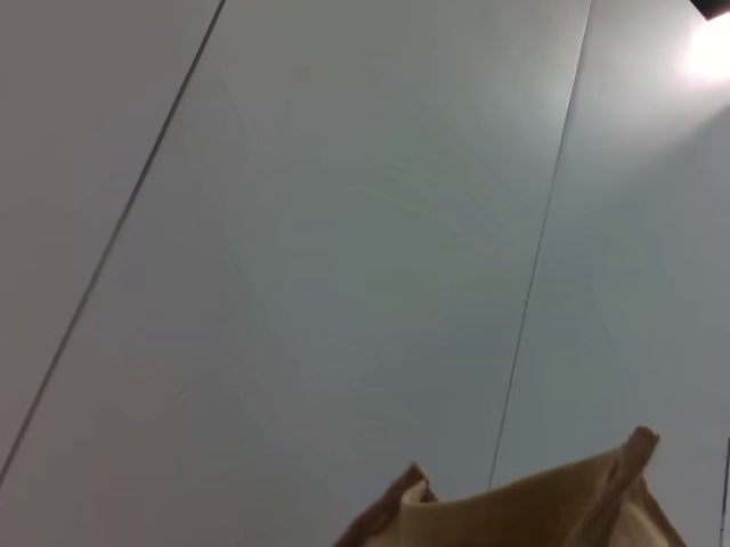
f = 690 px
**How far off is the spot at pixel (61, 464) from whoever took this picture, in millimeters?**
approximately 441 mm

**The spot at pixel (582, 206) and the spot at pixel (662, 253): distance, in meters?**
approximately 0.158 m

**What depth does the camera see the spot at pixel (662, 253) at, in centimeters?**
approximately 88.3 cm

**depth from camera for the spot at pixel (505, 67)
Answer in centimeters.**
approximately 75.5 cm

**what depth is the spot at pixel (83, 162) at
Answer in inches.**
approximately 18.5 in

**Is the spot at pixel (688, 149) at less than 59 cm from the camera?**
no

